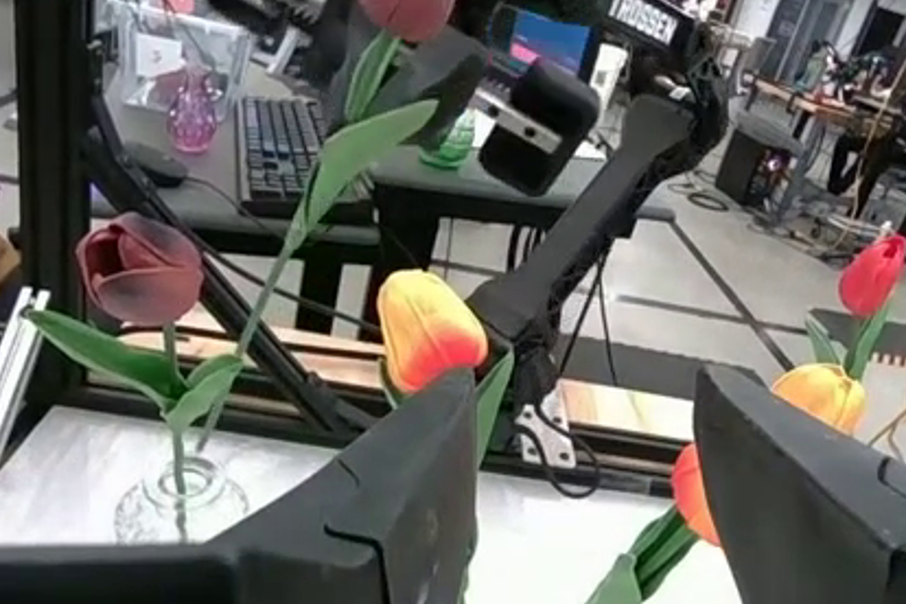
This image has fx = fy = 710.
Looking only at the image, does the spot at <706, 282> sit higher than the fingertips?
Yes.

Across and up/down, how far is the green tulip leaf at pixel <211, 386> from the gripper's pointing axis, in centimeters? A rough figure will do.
You'd move 14 cm to the left and 9 cm down.

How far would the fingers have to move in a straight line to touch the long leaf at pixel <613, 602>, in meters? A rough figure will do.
Close to 0.16 m.

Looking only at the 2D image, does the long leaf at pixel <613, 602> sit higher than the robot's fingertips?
No.

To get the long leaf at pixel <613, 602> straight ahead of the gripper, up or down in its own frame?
In the tool frame, pointing straight at the long leaf at pixel <613, 602> requires the gripper to move down.

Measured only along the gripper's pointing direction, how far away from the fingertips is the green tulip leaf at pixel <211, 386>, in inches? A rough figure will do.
6 in forward.

